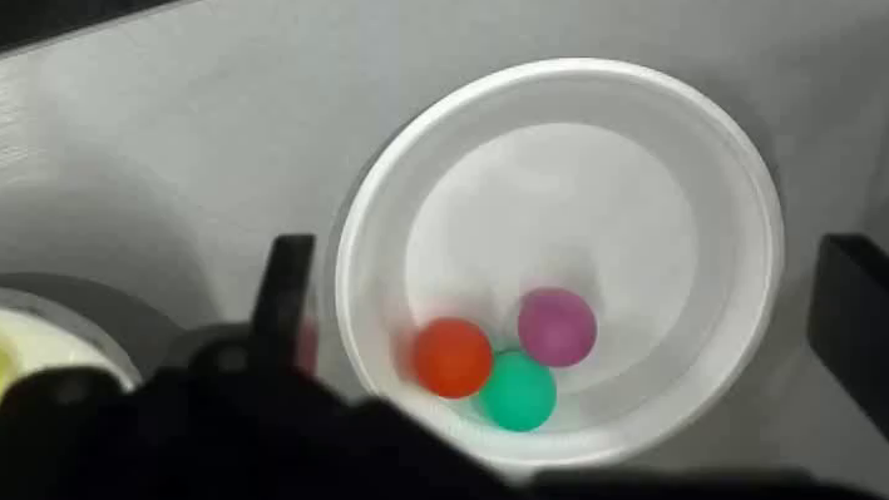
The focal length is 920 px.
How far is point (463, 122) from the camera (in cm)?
43.2
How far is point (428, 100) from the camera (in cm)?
44.9
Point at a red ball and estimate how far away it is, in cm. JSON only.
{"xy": [454, 356], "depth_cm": 45.0}
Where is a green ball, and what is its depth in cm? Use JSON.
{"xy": [520, 387], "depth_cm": 45.3}
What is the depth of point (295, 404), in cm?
10.5
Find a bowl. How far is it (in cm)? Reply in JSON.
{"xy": [576, 181], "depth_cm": 46.2}
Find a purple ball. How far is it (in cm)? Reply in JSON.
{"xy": [554, 316], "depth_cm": 45.1}
